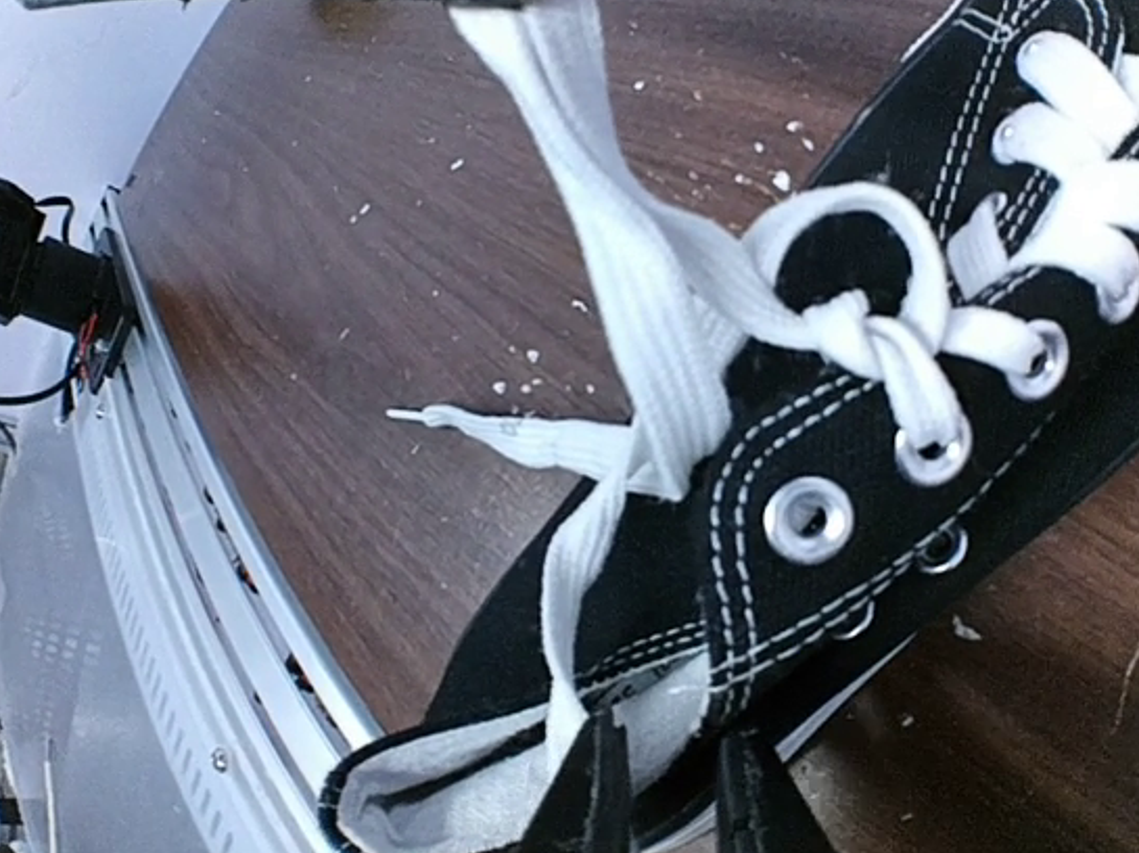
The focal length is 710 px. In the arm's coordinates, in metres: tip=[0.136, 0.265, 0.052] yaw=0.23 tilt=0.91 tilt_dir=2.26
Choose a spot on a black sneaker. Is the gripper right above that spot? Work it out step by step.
Black sneaker: pixel (1056, 235)
Where the gripper would land: (671, 745)
Error right in the picture ≈ 0.062 m
Error up in the picture ≈ 0.060 m
Picture right, in the arm's axes = (cos(yaw), sin(yaw)) = (cos(0.23), sin(0.23)) = (0.974, 0.228)
Picture up, in the arm's axes = (-sin(yaw), cos(yaw)) = (-0.228, 0.974)
Move = error right · picture right + error up · picture up = 0.062 · (0.974, 0.228) + 0.060 · (-0.228, 0.974) = (0.047, 0.073) m
New position = tip + move = (0.136, 0.265) + (0.047, 0.073) = (0.183, 0.338) m
Length of the move = √(0.047² + 0.073²) = 0.087 m
Lined up (within 0.02 m)? 0.087 ≥ 0.02, so no
